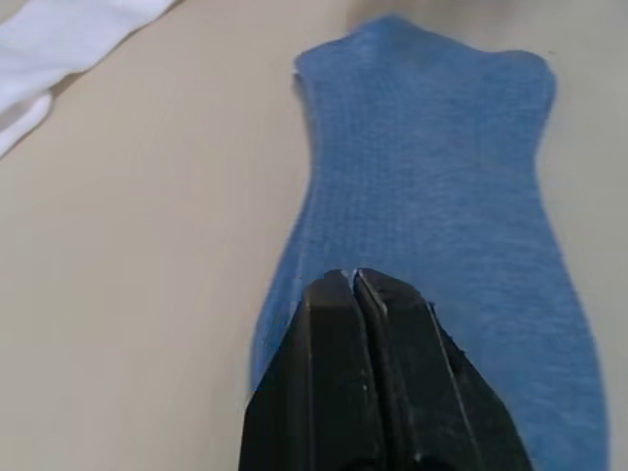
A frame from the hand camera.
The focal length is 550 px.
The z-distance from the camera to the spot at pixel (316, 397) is 63 mm.
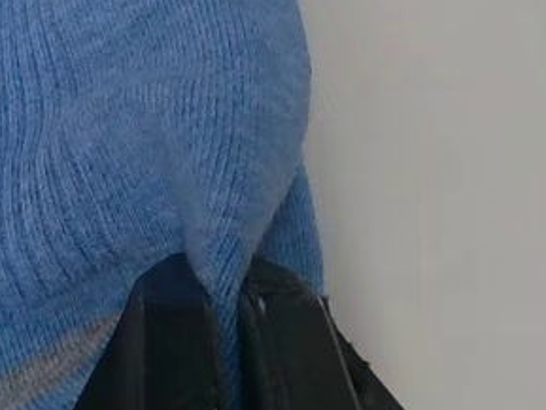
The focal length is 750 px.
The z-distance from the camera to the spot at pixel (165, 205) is 98 mm.
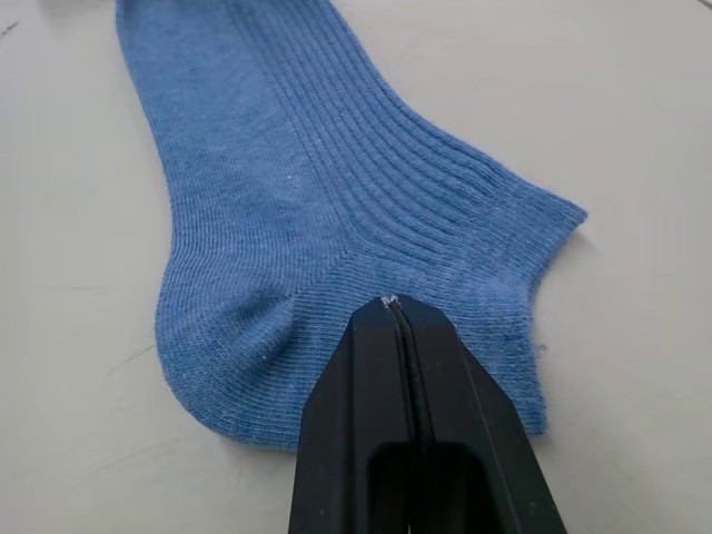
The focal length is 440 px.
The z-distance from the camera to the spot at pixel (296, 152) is 129 mm.
